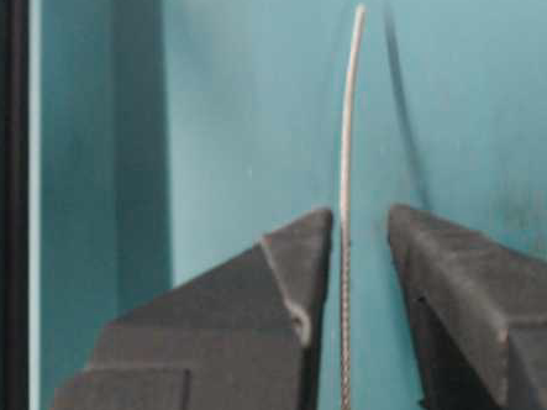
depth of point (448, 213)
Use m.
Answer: ~0.188 m
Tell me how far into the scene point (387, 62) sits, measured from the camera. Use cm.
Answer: ~19.6 cm
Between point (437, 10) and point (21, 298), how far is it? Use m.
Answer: ~0.119 m
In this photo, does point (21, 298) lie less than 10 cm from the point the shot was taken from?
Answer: nope
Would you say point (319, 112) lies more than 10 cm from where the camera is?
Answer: yep
